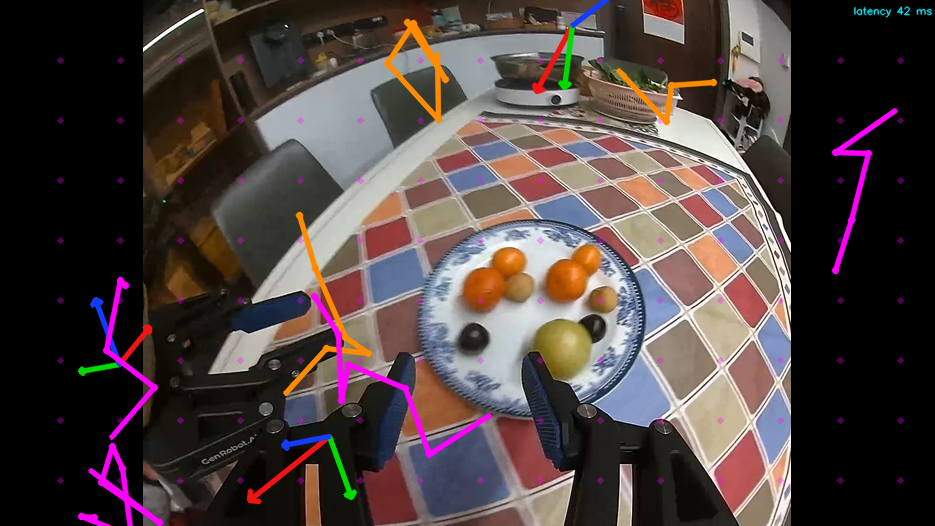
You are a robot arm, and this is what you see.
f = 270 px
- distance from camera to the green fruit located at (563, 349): 17.9 cm.
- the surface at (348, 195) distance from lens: 47.4 cm.
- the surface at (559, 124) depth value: 54.5 cm.
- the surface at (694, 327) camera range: 20.0 cm.
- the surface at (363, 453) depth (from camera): 6.3 cm.
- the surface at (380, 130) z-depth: 108.4 cm.
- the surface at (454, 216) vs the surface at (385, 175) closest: The surface at (454, 216).
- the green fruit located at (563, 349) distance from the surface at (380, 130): 121.0 cm.
